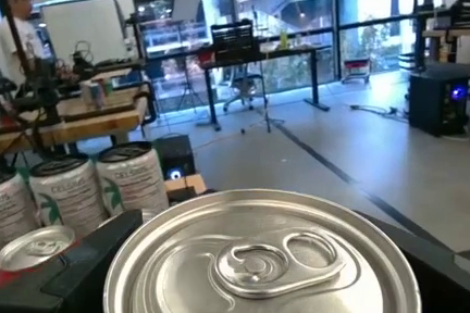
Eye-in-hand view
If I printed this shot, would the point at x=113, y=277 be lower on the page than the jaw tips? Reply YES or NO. YES.
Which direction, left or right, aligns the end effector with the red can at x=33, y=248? left
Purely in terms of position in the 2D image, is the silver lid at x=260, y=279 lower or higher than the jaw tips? Lower.
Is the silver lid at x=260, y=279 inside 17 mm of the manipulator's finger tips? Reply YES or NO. NO.
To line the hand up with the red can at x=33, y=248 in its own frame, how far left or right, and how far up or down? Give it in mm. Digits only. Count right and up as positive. (-151, -94)
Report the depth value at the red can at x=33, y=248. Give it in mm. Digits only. 264
